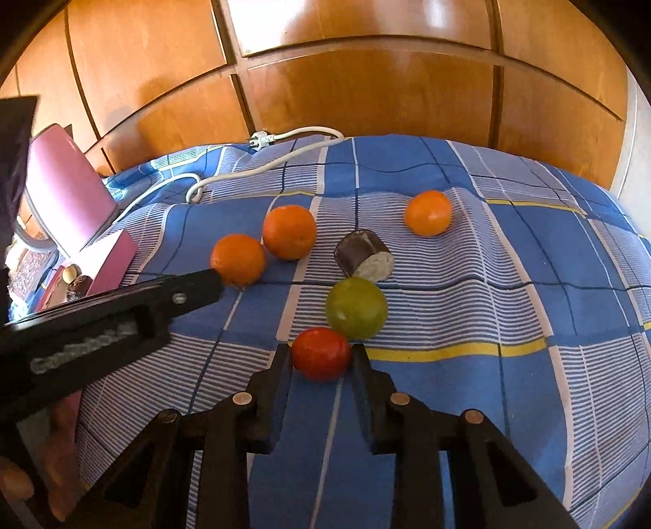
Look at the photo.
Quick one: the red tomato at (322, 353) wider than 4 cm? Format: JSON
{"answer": false}
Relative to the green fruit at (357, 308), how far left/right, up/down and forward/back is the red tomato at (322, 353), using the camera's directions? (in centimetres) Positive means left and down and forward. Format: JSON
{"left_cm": 1.7, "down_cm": 1.9, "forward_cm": -1.2}
